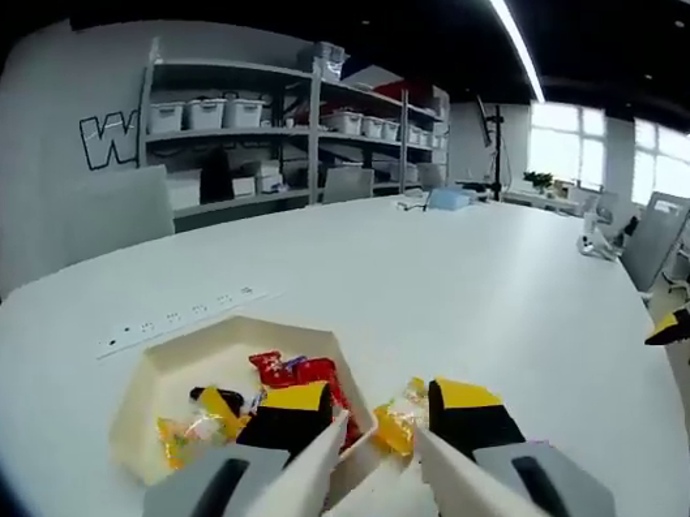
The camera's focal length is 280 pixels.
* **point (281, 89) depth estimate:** 7.8 feet
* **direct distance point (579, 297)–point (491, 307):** 0.6 feet
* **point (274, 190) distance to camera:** 8.0 feet
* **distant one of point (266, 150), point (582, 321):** Point (266, 150)
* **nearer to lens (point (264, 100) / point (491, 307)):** Point (491, 307)
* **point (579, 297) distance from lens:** 1.1 feet
